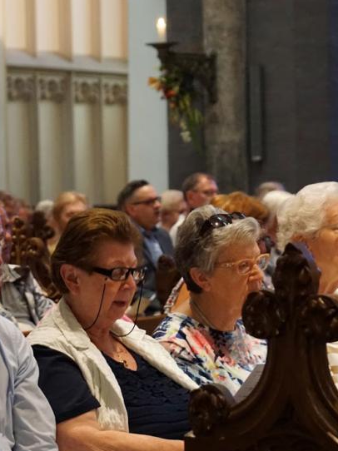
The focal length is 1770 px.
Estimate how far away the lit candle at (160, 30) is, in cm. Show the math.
Endpoints: (161, 16), (161, 41)
Actual span ≈ 21.4 cm
Apparent span = 41 - 16 = 25 px
Depth = focal length × actual span / apparent span = 1770 × 21.4 / 25 = 1515.1 cm
